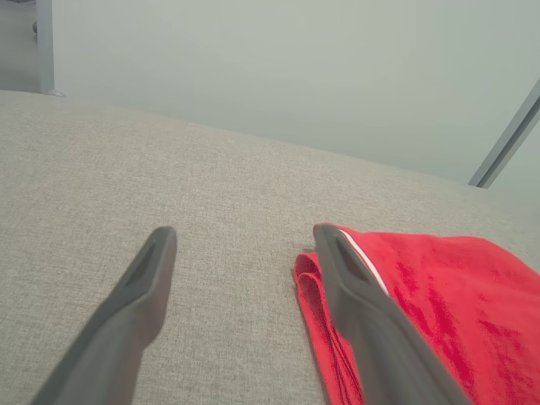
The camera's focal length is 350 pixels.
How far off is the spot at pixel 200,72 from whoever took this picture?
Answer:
0.674 meters
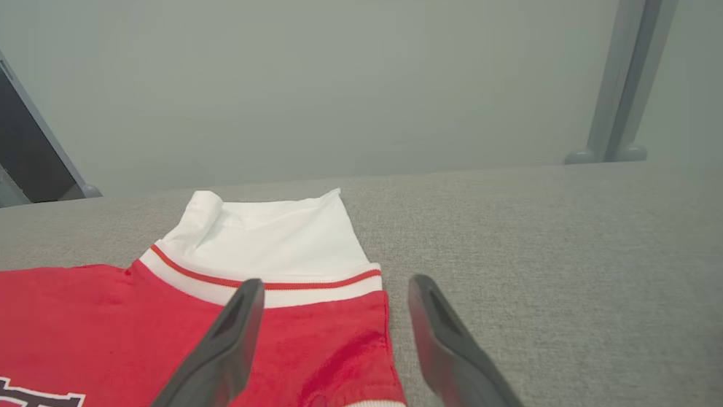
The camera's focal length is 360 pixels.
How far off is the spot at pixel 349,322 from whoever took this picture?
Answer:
0.163 meters
